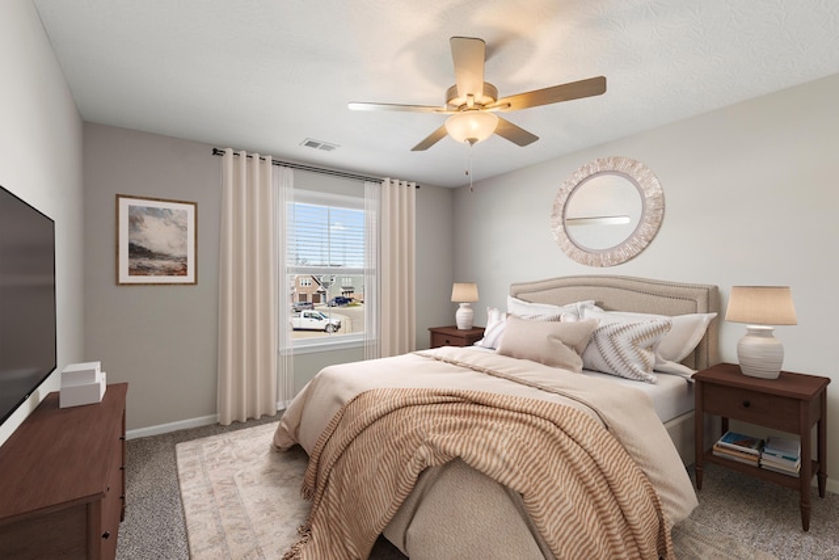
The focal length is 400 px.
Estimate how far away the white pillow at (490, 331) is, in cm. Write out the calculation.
Opposite edges: (499, 310), (484, 348)
Real size ≈ 35.0 cm
Size in the image = √((499 - 484)² + (348 - 310)²) = 41 px
Depth = focal length × real size / size in the image = 400 × 35.0 / 41 = 341.5 cm
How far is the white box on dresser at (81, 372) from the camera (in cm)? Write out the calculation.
Opposite edges: (60, 376), (101, 371)
Real size ≈ 18.9 cm
Size in the image = √((101 - 60)² + (376 - 371)²) = 41 px
Depth = focal length × real size / size in the image = 400 × 18.9 / 41 = 184.4 cm
